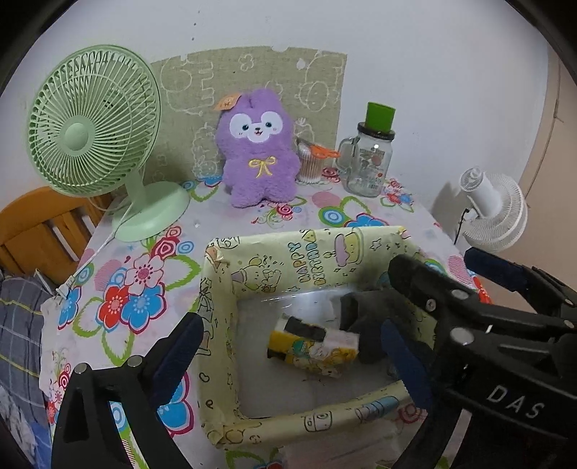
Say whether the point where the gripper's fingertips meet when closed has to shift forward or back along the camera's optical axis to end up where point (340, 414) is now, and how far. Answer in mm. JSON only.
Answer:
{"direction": "back", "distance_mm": 34}

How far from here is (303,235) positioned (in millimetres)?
194

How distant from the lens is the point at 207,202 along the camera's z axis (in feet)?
1.277

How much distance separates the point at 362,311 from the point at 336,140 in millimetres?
415

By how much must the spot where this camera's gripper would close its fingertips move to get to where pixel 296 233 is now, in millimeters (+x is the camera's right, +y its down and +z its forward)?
(5, -51, 63)

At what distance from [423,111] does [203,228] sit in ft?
1.965

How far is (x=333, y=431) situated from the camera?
3.58 inches

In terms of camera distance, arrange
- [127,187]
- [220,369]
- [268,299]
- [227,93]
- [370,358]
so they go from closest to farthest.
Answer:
[220,369] < [370,358] < [268,299] < [127,187] < [227,93]

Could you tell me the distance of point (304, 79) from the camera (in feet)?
1.131

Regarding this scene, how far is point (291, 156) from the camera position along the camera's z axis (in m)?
0.365

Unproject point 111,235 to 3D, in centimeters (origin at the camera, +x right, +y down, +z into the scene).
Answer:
(-32.4, -3.1, 30.3)

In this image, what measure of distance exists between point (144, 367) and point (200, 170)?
0.467m

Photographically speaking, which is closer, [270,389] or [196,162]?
[270,389]

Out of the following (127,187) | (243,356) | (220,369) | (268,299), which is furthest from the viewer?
(127,187)

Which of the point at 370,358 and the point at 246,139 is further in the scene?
the point at 246,139

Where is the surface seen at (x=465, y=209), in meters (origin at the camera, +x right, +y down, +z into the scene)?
(0.533, -0.130, 0.517)

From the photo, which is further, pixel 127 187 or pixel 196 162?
pixel 196 162

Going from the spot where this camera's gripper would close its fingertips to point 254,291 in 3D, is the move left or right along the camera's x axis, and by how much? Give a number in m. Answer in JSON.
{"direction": "left", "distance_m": 0.039}

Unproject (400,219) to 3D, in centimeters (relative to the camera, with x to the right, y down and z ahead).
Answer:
(20.7, -6.1, 37.9)

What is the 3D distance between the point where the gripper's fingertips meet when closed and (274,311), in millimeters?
113

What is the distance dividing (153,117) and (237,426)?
314mm

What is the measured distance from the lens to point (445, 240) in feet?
1.144

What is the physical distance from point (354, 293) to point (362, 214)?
217 mm

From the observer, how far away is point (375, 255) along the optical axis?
0.738 ft

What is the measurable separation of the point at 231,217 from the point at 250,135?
0.141m

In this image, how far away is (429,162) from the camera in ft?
1.785

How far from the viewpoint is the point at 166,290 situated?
0.255 m
